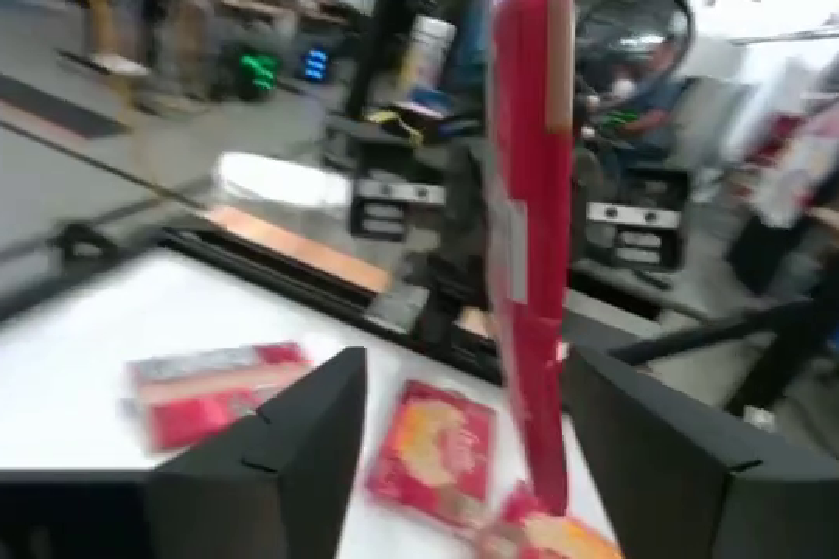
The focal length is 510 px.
Centering the claw on the popcorn bag located at (429, 475) means moving it 0.1cm left and 24.7cm down.
The along-axis distance from the fingertips to the popcorn bag located at (429, 475) works out to 25.4cm.
